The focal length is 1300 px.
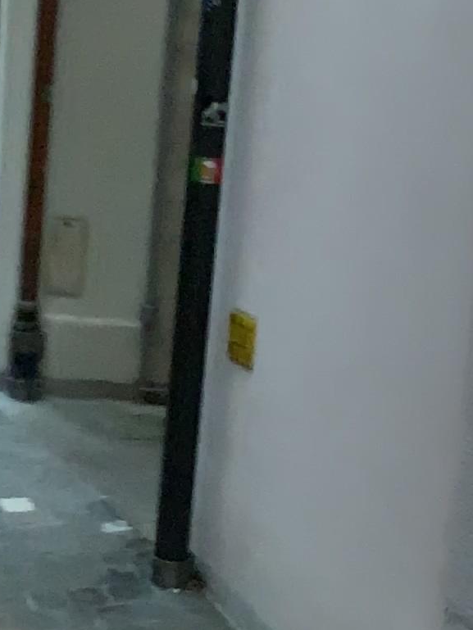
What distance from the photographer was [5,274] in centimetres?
488

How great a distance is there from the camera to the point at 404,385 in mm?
2465

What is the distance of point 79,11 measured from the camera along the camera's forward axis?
15.6 feet

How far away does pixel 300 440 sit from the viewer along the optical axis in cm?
286

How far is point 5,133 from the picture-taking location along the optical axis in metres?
4.78

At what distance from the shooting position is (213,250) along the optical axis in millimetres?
3173

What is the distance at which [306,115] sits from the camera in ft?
9.44

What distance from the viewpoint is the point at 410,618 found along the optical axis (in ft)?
7.95

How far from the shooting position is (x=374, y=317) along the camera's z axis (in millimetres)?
2573
